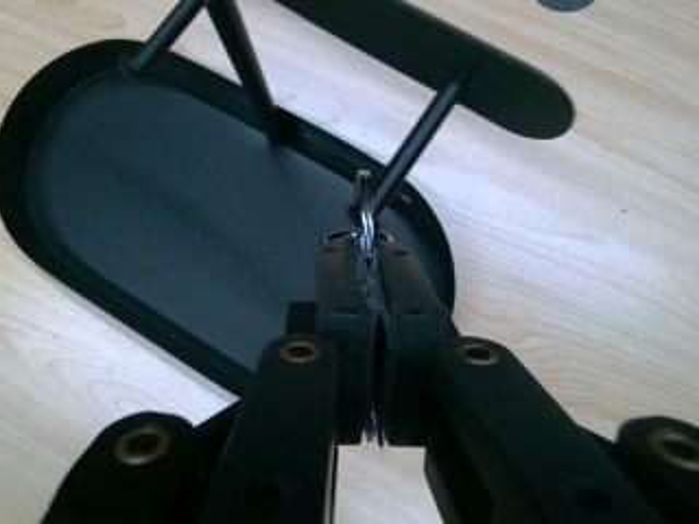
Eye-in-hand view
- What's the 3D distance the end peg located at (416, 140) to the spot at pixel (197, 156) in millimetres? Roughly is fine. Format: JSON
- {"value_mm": 230}
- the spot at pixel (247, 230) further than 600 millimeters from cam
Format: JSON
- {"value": false}
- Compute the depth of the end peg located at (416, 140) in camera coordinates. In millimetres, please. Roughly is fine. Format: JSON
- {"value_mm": 109}
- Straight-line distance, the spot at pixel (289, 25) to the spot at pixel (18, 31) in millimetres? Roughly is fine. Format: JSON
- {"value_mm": 194}
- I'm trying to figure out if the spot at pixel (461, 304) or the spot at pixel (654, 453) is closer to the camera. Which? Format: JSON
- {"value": "spot at pixel (654, 453)"}
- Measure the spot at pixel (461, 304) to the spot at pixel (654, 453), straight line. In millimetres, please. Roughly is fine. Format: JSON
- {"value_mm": 234}
